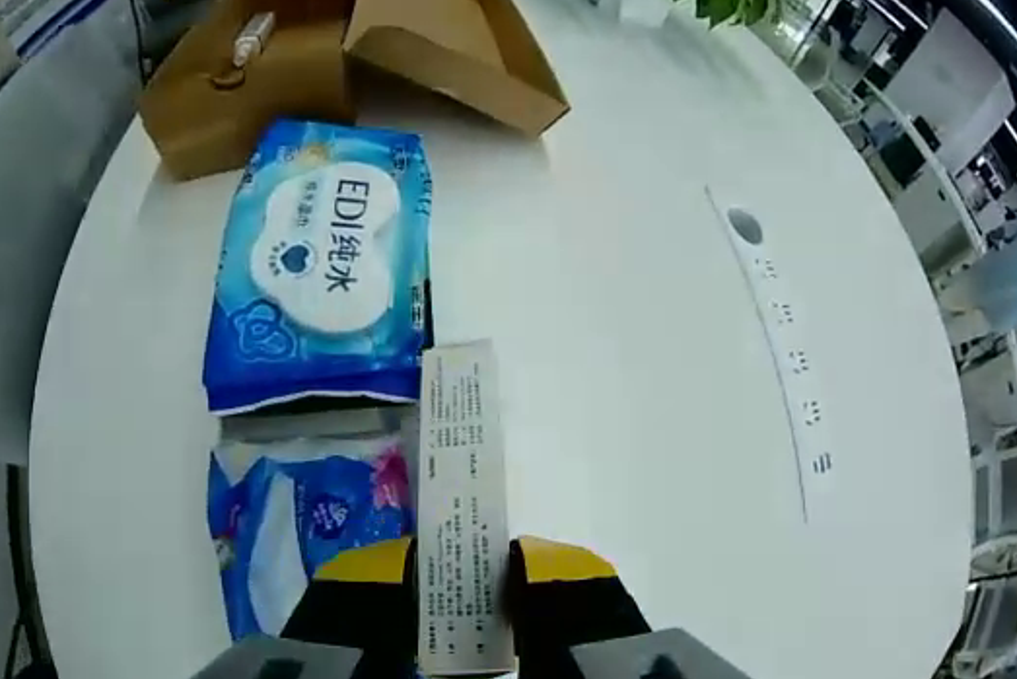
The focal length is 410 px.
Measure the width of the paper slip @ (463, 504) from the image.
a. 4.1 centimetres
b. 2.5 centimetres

b

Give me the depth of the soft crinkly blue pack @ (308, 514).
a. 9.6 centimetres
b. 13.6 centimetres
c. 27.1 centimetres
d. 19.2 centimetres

b

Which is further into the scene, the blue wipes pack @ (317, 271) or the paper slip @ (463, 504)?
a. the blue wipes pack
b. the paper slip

a

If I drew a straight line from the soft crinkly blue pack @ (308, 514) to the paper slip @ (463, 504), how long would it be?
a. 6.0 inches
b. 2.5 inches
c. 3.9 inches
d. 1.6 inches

b

